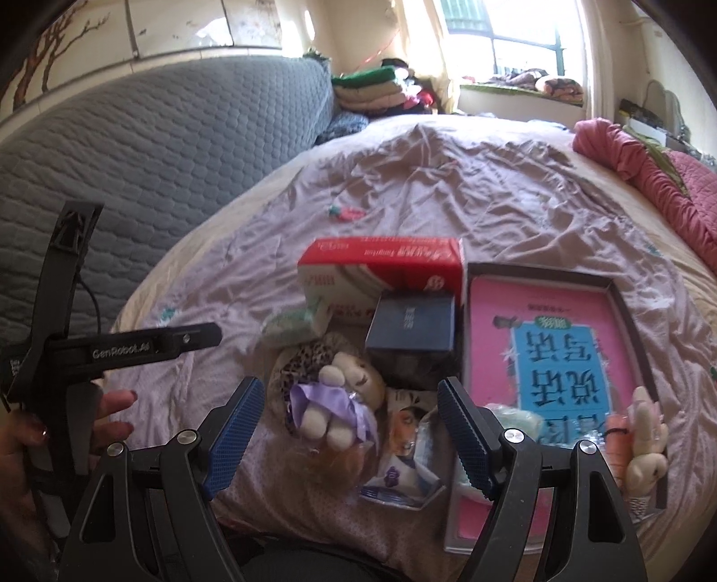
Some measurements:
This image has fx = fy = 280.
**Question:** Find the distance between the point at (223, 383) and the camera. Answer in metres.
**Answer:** 0.284

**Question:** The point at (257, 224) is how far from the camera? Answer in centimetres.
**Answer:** 54.3

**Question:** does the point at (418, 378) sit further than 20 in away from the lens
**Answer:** no

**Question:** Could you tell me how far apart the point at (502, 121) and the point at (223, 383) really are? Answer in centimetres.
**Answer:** 175.3

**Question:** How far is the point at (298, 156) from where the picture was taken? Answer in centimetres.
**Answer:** 102.2

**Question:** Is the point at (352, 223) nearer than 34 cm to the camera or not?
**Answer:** no

